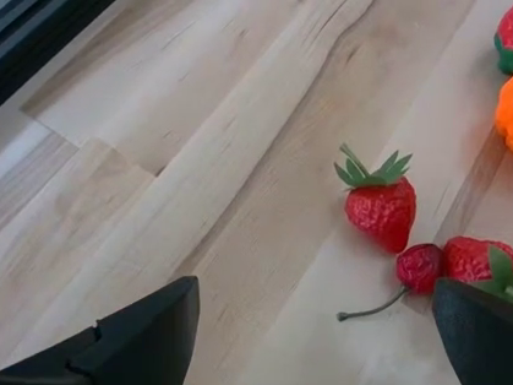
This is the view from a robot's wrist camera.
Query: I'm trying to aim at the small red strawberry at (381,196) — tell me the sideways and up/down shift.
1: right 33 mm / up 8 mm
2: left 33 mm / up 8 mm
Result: 1
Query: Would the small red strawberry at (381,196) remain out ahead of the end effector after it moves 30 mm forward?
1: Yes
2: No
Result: 1
